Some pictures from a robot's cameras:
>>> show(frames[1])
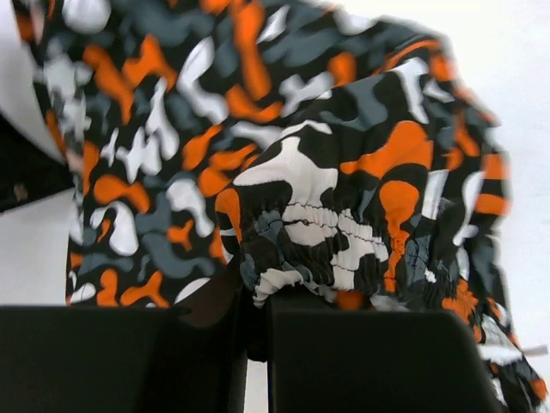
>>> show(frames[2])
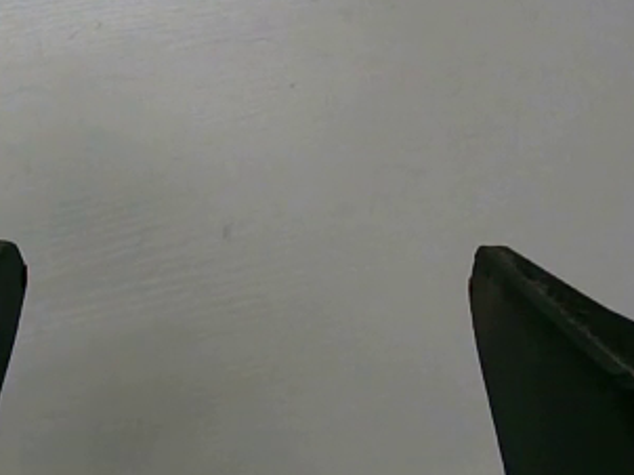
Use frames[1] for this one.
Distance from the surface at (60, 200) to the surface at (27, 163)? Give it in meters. Just about 0.070 meters.
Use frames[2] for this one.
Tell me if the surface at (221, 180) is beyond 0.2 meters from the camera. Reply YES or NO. YES.
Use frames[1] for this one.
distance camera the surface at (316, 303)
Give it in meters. Estimated at 0.082 meters.
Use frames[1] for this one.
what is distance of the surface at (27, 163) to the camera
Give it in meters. About 0.265 meters from the camera.
